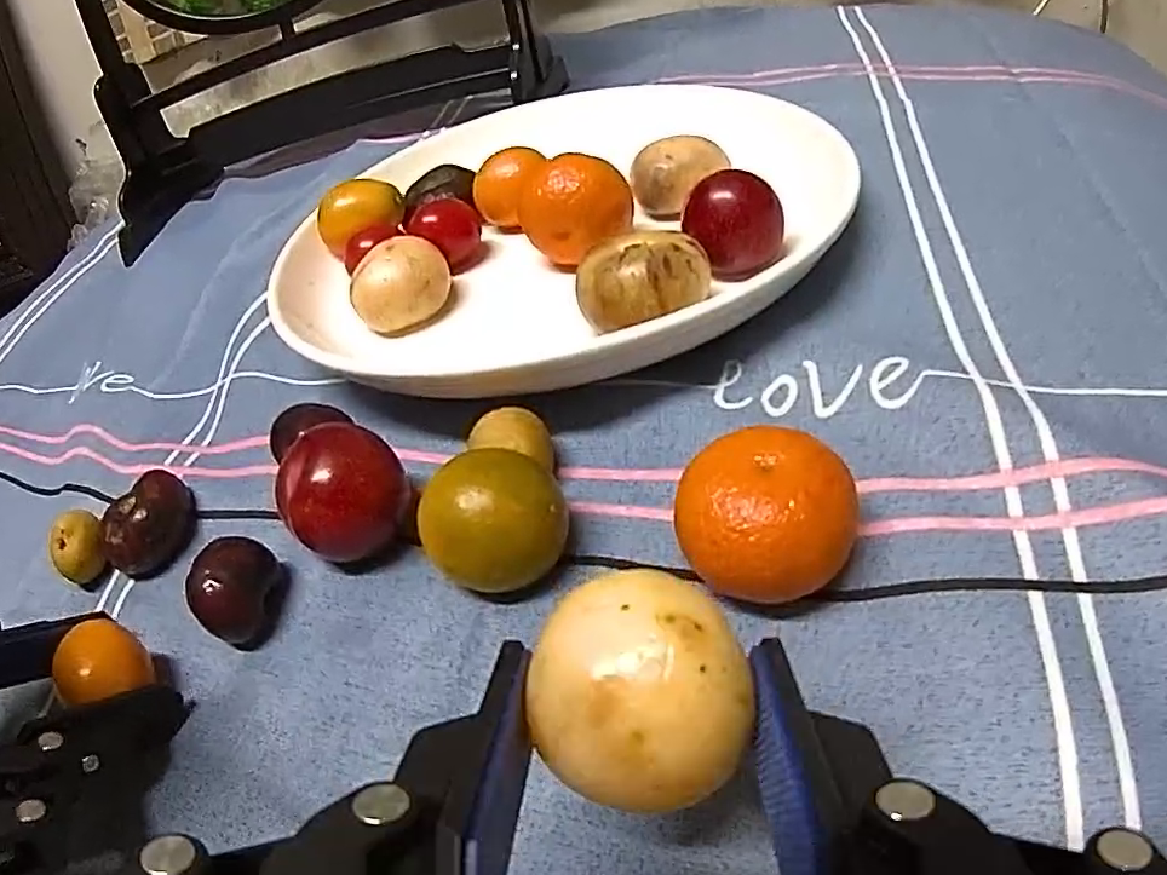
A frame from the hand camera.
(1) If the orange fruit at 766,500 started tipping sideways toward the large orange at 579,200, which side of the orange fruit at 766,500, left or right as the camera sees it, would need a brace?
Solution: Left
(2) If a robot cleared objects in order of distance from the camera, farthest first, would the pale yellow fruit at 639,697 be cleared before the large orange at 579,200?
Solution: No
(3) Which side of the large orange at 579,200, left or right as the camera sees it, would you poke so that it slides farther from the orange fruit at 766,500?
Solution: Right
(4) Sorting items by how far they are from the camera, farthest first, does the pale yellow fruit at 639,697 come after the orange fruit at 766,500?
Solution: Yes
